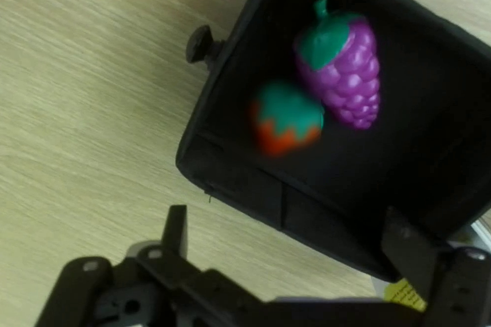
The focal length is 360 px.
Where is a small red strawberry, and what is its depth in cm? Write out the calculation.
Position in the image: (283, 120)
Edges: (271, 82), (300, 145)
Apparent size = √((300 − 271)² + (145 − 82)²) = 69 px
True size ≈ 4.2 cm
Depth = focal length × true size / apparent size = 360 × 4.2 / 69 = 21.9 cm
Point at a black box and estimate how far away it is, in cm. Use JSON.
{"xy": [443, 109], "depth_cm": 23.5}
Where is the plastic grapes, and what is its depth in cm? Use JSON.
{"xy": [352, 82], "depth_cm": 19.1}
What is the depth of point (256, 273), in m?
0.340
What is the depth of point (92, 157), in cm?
30.9
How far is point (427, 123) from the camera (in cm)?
24.2
